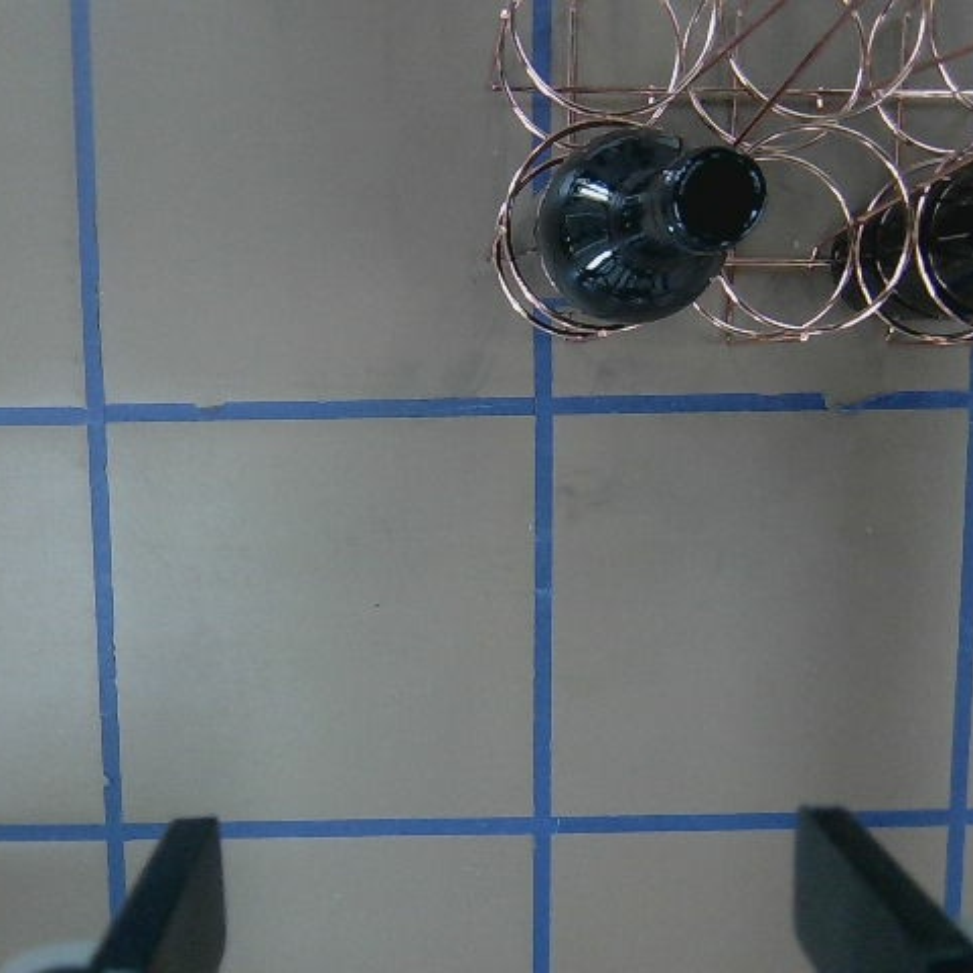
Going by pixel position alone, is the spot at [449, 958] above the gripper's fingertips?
No.
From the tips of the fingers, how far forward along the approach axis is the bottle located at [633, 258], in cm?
Roughly 18.6 cm.
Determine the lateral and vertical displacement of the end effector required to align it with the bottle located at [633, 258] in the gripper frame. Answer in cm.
Right: 5.8 cm / up: 11.8 cm.
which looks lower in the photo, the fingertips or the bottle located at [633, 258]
The fingertips.
